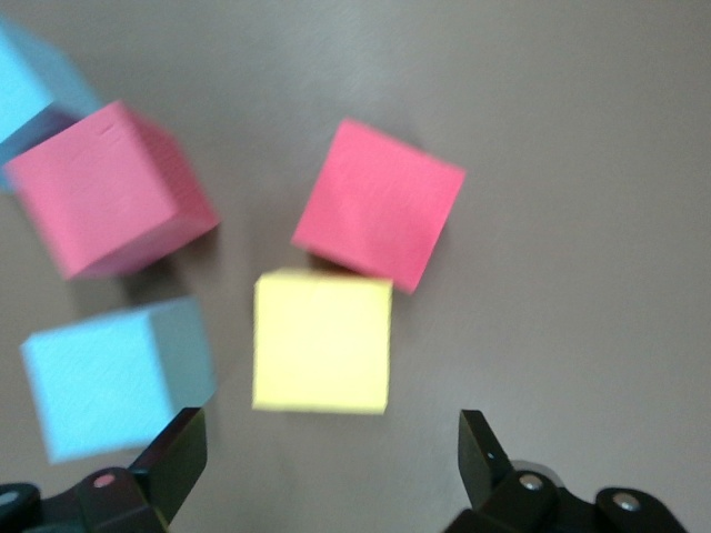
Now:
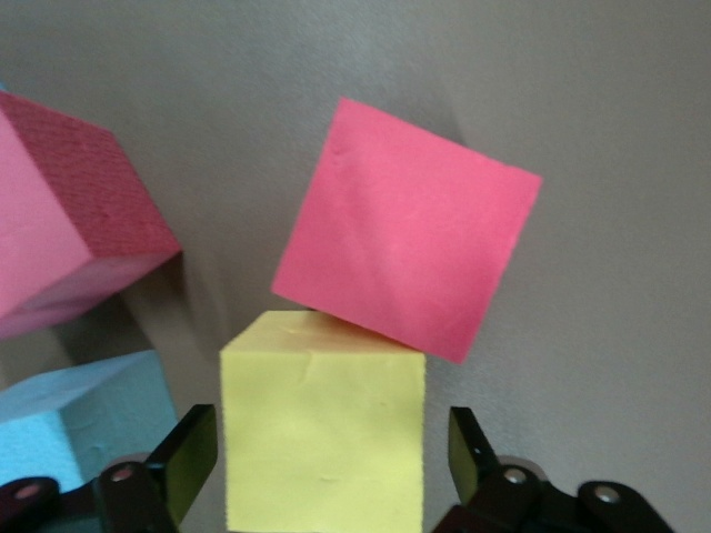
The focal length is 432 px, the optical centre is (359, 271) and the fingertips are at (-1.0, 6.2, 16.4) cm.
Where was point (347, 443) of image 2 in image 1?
[339, 342]
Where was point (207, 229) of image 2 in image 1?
[238, 209]
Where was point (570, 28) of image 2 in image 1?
[499, 80]
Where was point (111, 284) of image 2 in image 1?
[171, 243]
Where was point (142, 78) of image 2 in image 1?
[196, 101]
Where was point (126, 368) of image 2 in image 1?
[177, 306]
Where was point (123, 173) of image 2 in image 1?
[183, 165]
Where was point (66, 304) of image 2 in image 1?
[141, 253]
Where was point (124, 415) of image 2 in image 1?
[176, 343]
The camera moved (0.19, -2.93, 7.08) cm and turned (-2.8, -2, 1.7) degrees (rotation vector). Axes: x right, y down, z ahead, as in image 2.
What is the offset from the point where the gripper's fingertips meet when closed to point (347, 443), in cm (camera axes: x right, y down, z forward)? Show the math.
In image 1: (339, 342)
Lens distortion: small
With the camera's turn undone = (339, 342) rotated by (2.8, 2, -1.7) degrees = (356, 321)
Parallax in y = 321 - 443 = -122 px
Pixels from centre = 321 - 271 = 50 px
Depth = (focal length * move down - pixels from centre * move ahead) / parallax = (432 * (-2.93) - 50 * 7.08) / (-122) = (-1265.76 - 354) / (-122) = -1619.76 / (-122) = 13.3 cm
Right of the camera = (x - centre x) * depth / focal length = (347 - 359) * 13.3 / 432 = -0.4 cm
Down from the camera = (y - centre y) * depth / focal length = (443 - 271) * 13.3 / 432 = 5.3 cm
Offset = (right, down, depth) - fingertips = (-0.4, 5.3, 13.3) - (-1.0, 6.2, 16.4) = (0.6, -0.9, -3.1) cm
If I closed now, would that point be between the fingertips? maybe
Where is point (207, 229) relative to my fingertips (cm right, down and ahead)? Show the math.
In image 1: (238, 209)
Lens distortion: small
With the camera's turn undone = (238, 209) rotated by (2.8, 2, -1.7) degrees = (251, 191)
Parallax in x = 251 - 207 = 44 px
Pixels from centre = 251 - 359 = -108 px
Depth = (focal length * move right - pixels from centre * move ahead) / parallax = (432 * 0.19 - (-108) * 7.08) / 44 = (82.08 - (-764.64)) / 44 = 846.72 / 44 = 19.2 cm
Right of the camera = (x - centre x) * depth / focal length = (207 - 359) * 19.2 / 432 = -6.8 cm
Down from the camera = (y - centre y) * depth / focal length = (229 - 271) * 19.2 / 432 = -1.9 cm
Offset = (right, down, depth) - fingertips = (-6.8, -1.9, 19.2) - (-1.0, 6.2, 16.4) = (-5.8, -8.1, 2.8) cm
If I closed now, would that point be between the fingertips? no
